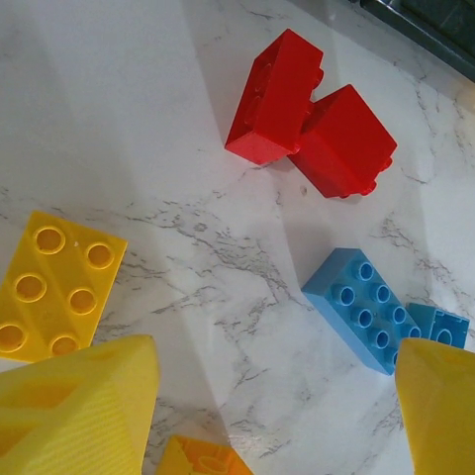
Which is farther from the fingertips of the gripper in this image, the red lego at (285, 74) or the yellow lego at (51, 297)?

The red lego.

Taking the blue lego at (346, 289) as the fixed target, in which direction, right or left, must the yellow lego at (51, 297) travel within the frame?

Right.

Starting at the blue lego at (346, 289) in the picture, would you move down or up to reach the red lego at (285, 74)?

Up.

